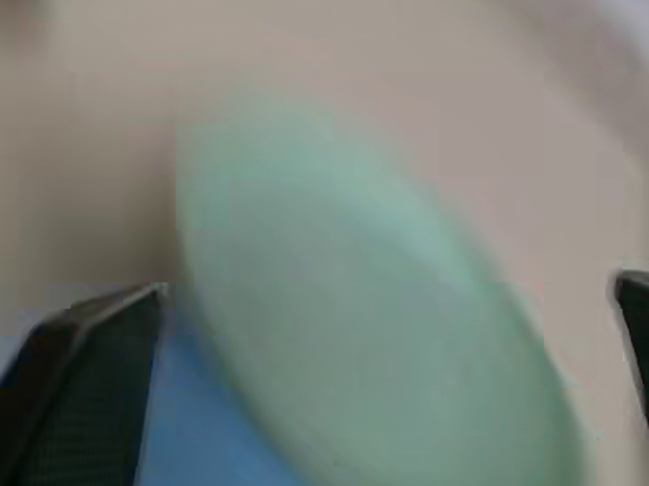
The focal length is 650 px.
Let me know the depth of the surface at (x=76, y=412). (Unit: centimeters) 6.7 centimeters
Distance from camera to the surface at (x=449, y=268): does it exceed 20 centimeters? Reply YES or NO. YES
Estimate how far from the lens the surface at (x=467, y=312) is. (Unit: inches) 11.6 inches
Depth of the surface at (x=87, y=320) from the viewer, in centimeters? 7.4 centimeters
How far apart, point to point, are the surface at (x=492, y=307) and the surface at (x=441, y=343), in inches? 1.8 inches
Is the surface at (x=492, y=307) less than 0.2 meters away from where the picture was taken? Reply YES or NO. NO
